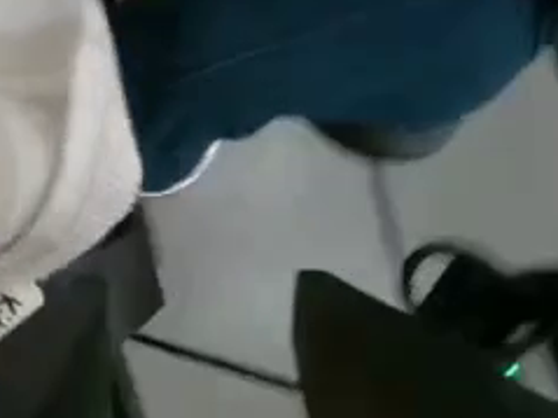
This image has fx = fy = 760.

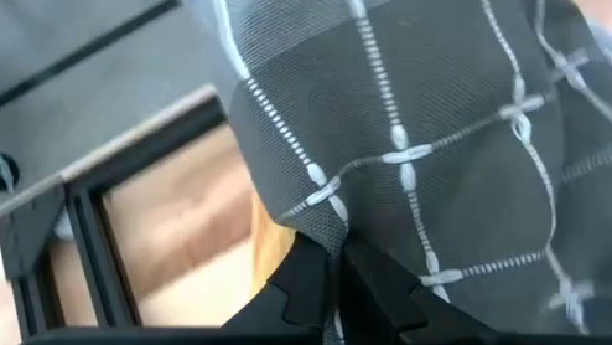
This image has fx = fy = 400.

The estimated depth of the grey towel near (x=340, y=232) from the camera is 9.7 centimeters.
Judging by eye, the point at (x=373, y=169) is 10.4 centimeters from the camera.
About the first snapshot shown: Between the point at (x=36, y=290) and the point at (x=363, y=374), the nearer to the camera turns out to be the point at (x=363, y=374).
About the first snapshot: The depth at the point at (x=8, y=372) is 6.8 centimeters.
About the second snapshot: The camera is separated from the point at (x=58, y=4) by 164.7 centimeters.
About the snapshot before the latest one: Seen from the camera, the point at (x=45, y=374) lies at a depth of 6.8 centimeters.
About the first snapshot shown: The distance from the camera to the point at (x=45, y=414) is 6.2 centimeters.
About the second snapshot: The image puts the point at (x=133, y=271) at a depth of 29.0 centimeters.
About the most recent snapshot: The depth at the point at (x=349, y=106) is 10.2 centimeters.
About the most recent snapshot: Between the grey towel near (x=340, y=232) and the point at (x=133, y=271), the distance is 24.5 centimeters.
